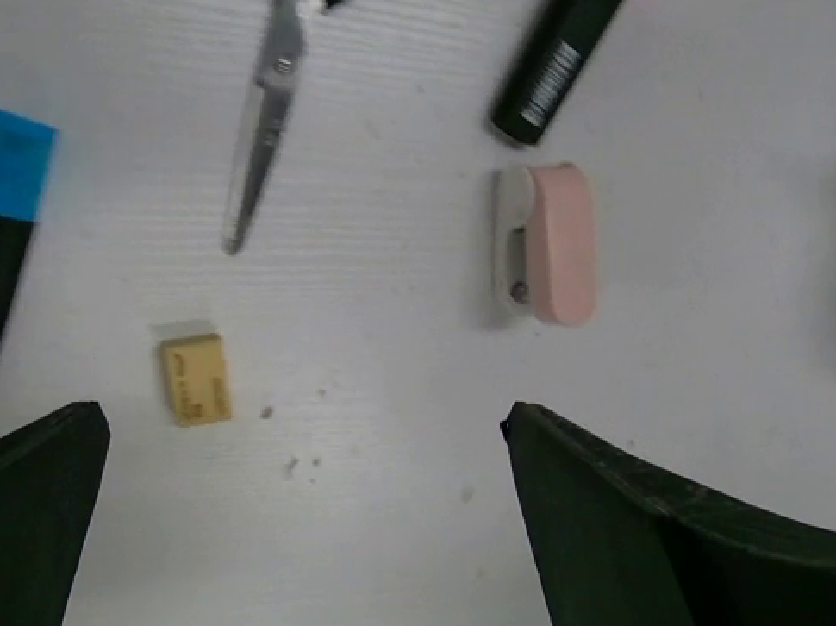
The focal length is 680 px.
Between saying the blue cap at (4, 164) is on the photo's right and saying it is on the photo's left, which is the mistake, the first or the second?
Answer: the first
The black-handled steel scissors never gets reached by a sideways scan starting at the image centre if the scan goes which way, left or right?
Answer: right
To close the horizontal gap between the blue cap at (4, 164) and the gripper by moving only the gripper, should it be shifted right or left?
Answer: left
